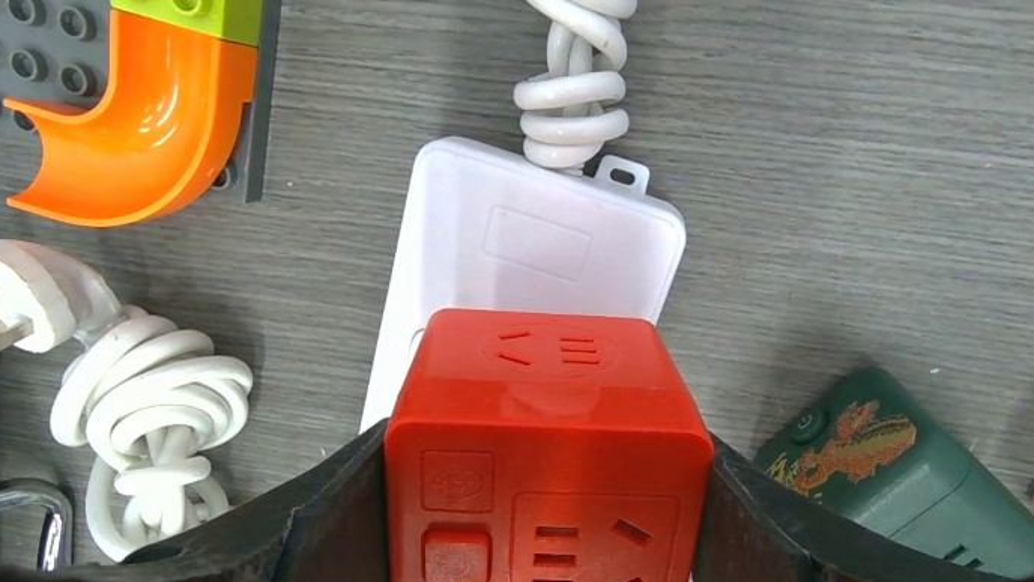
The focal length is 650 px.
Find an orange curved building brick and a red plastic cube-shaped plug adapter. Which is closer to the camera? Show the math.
Orange curved building brick: pixel (134, 158), depth ~ 19.3 cm
Red plastic cube-shaped plug adapter: pixel (550, 442), depth ~ 11.3 cm
Compare the depths: 11.3 < 19.3
Closer: red plastic cube-shaped plug adapter
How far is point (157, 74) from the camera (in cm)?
18.2
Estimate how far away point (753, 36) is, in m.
0.18
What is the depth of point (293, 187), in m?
0.21
